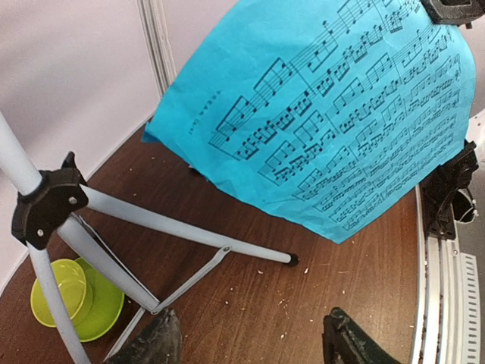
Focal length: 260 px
the tripod leg @ [101, 202] left-right relation to gripper ... Left.
fingertip approach distance the tripod leg @ [101, 202] ... 7.3 centimetres.
the tripod leg @ [101, 202] vertical offset from gripper line, tool frame ... 1.5 centimetres up.
